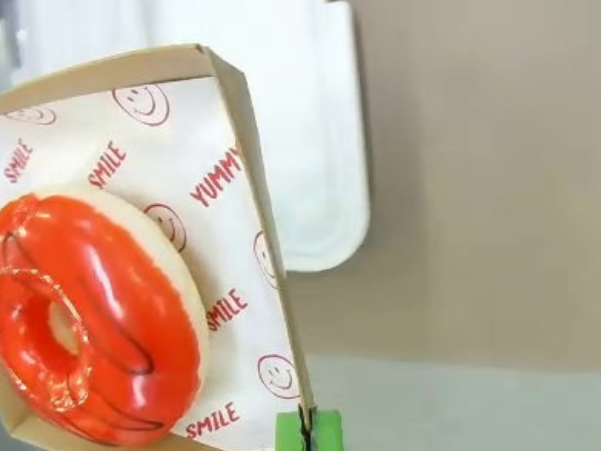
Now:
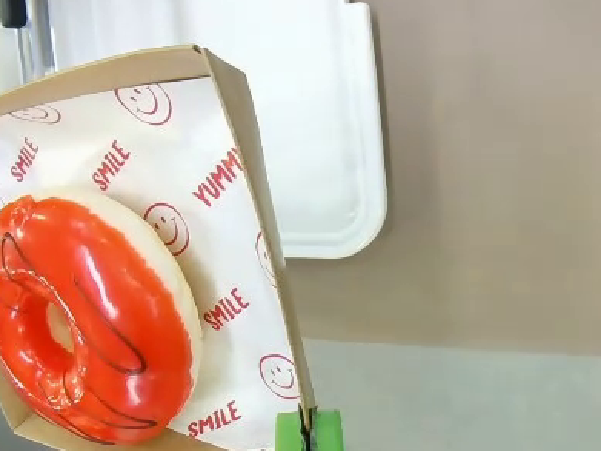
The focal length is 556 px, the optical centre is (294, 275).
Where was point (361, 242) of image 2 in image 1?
[343, 254]
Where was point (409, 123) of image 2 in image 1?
[392, 130]
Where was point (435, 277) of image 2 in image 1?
[419, 292]
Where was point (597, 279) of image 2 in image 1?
[588, 295]
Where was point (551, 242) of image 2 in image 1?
[540, 256]
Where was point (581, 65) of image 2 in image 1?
[576, 70]
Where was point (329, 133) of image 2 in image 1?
[308, 139]
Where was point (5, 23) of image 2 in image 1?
out of view
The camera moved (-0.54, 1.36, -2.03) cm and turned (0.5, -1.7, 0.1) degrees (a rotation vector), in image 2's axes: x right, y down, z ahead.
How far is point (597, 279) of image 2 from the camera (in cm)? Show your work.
Same point in image 1: (588, 295)
Lens distortion: too large to triangulate
Depth by eye ≈ 36.5 cm
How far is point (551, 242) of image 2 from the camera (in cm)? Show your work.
Same point in image 1: (540, 256)
Lens distortion: too large to triangulate
Depth by eye ≈ 37.1 cm
